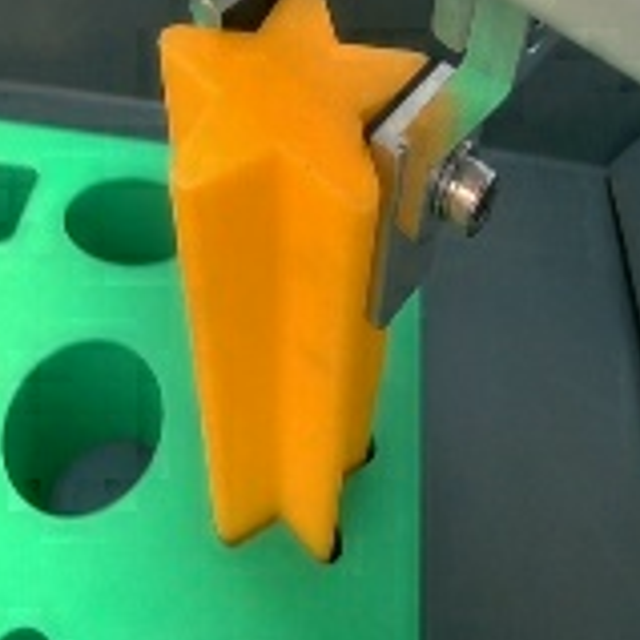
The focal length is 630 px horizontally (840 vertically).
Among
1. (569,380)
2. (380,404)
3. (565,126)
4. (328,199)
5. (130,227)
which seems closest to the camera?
(328,199)

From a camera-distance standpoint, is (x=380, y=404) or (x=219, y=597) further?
(x=380, y=404)

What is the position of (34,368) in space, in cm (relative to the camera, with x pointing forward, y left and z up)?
(22.0, 10.3, -1.3)

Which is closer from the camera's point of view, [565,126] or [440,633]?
[440,633]

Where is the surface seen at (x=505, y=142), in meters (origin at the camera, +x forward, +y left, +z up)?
(0.375, -0.107, 0.077)

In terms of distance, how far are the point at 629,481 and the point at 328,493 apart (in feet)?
0.570

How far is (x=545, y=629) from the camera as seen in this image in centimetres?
24.4

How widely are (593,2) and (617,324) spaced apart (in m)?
0.281

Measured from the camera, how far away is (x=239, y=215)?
0.117 m

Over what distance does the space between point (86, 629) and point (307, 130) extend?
0.429ft

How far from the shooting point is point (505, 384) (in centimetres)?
29.9

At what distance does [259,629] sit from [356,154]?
11.7 cm

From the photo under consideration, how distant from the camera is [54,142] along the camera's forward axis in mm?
276

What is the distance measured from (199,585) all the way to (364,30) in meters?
0.246

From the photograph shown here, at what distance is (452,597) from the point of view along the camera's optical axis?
9.69 inches

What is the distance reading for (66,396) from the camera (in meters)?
0.237

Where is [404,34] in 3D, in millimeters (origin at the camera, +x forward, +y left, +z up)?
(346, -45, 116)

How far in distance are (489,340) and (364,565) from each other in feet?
0.469

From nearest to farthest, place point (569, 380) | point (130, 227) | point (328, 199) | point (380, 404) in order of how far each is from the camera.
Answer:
point (328, 199)
point (380, 404)
point (130, 227)
point (569, 380)

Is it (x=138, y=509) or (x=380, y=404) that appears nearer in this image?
(x=138, y=509)

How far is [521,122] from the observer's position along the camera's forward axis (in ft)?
1.205

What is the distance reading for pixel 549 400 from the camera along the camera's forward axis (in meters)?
0.297

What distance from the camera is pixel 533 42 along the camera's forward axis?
0.096 metres
